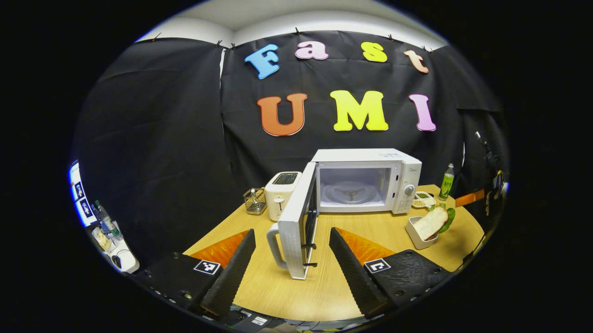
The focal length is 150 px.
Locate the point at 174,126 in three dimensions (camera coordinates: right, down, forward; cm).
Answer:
(-61.3, -24.5, 54.2)

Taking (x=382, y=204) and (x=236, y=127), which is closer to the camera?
(x=382, y=204)

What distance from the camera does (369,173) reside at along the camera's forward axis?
611 millimetres

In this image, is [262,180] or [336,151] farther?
[262,180]

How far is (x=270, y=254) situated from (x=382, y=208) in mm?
435

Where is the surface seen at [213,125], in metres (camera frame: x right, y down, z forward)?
(-0.472, -0.293, 0.741)

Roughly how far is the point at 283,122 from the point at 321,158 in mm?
433

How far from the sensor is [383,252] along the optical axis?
8.1 cm

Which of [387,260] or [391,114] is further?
[391,114]

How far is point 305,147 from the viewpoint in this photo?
835mm

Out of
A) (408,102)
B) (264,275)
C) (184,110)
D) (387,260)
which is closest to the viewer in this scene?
(387,260)

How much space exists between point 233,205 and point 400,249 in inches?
36.54

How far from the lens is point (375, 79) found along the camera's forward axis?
665 millimetres

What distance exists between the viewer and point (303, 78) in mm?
744

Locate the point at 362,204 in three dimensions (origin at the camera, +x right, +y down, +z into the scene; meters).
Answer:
(0.256, 0.153, 0.505)

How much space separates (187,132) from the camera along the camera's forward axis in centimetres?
61.5

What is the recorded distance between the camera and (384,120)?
72.4cm

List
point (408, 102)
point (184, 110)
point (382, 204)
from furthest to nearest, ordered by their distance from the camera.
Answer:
1. point (408, 102)
2. point (184, 110)
3. point (382, 204)

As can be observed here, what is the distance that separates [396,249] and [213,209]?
91.4cm

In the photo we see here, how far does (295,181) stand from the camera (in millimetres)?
530

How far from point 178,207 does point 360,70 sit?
4.601 ft

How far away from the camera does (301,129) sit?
817 mm

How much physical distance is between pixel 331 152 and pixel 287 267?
1.771 ft
